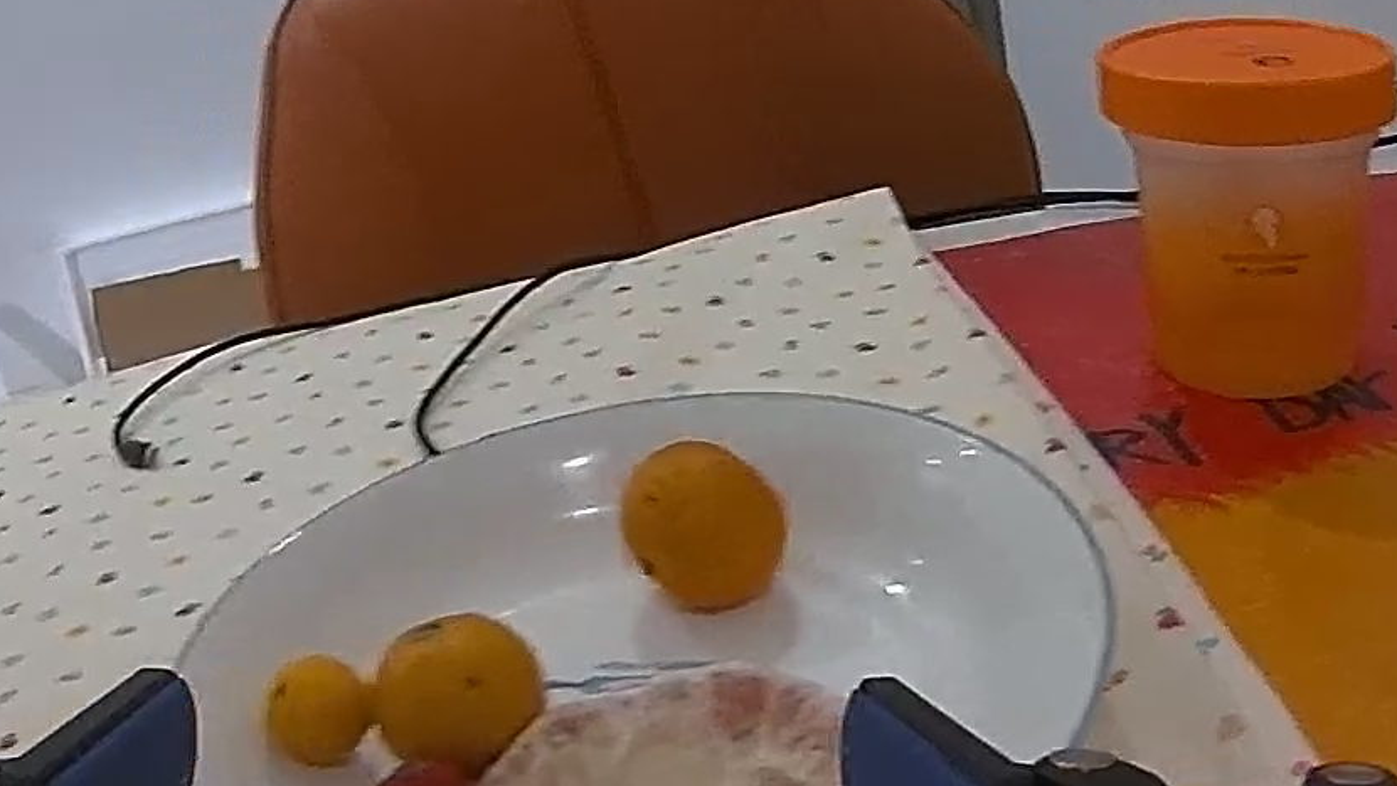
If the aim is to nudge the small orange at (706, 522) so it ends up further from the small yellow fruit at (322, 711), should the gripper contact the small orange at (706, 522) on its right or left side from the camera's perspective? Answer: left
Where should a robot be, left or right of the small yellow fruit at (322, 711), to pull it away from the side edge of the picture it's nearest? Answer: right
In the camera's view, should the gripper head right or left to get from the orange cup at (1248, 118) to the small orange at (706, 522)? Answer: left
